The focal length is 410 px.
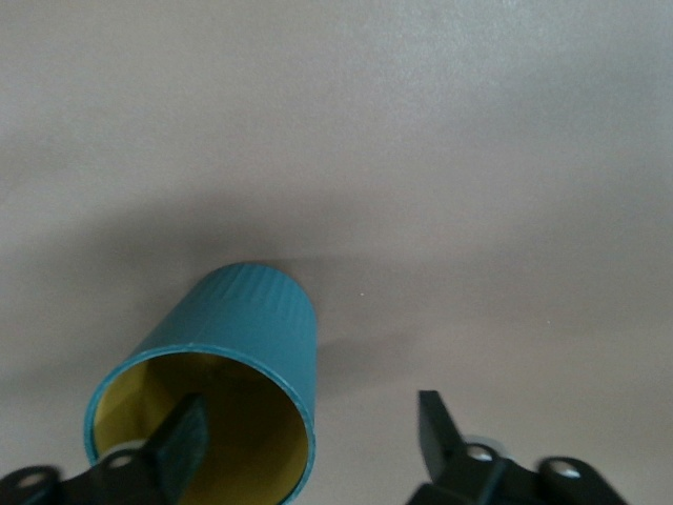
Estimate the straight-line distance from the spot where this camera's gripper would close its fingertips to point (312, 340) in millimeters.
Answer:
39

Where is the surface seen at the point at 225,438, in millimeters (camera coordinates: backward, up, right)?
(-183, -83, -51)

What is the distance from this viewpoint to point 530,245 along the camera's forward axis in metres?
0.230

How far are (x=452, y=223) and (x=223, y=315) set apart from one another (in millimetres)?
134

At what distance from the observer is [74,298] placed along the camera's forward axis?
23.5cm

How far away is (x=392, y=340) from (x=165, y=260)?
0.140 metres

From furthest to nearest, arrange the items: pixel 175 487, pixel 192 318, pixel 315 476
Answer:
pixel 315 476
pixel 192 318
pixel 175 487

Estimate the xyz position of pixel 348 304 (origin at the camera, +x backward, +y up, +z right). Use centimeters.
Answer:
(-23.8, -2.9, 0.5)

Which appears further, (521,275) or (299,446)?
(521,275)

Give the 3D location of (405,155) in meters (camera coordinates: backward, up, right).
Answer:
(-0.215, 0.052, 0.035)

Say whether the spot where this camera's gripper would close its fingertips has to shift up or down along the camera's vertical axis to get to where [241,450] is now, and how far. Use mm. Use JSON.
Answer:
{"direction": "down", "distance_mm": 25}

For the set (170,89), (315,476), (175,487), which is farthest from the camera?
(315,476)

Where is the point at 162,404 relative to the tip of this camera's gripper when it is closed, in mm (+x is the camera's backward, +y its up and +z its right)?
(-22, -9, -70)

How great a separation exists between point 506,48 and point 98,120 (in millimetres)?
210

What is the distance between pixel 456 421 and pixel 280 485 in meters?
0.150

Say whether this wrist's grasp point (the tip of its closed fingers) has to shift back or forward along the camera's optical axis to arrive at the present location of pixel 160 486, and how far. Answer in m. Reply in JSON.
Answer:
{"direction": "back", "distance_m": 0.054}

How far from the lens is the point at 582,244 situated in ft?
0.755

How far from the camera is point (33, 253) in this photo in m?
0.227

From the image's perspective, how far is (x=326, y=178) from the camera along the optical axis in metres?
0.218

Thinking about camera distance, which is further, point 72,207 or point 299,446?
point 72,207

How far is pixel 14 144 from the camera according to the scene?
211 millimetres

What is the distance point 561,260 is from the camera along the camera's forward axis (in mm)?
233

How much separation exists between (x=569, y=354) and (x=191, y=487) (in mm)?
222

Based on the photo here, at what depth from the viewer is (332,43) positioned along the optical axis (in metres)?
0.200

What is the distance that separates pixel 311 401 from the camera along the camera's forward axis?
149 mm
